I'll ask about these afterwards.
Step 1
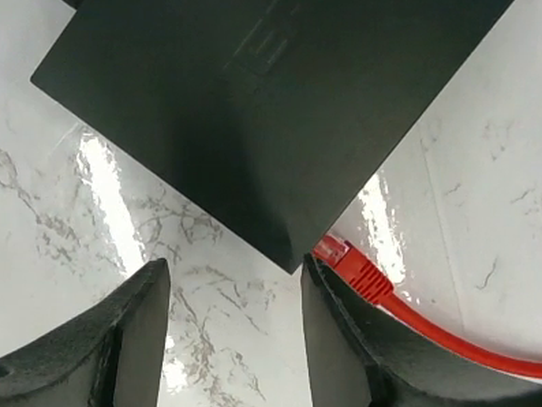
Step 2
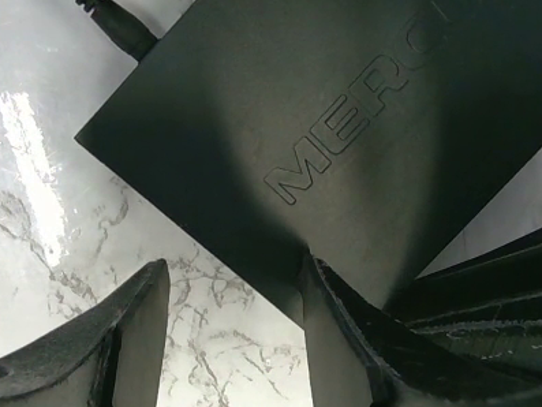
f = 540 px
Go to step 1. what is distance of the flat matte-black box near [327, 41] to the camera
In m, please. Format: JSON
{"result_m": 0.158}

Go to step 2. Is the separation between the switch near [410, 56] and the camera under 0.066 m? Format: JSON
{"result": false}

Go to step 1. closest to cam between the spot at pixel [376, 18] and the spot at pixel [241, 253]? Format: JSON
{"result": "spot at pixel [376, 18]"}

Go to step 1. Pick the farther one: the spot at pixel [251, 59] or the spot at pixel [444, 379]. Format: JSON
{"result": "spot at pixel [251, 59]"}

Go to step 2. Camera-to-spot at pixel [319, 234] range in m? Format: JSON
{"result_m": 0.150}

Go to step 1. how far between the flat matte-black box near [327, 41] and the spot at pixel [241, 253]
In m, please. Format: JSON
{"result_m": 0.079}

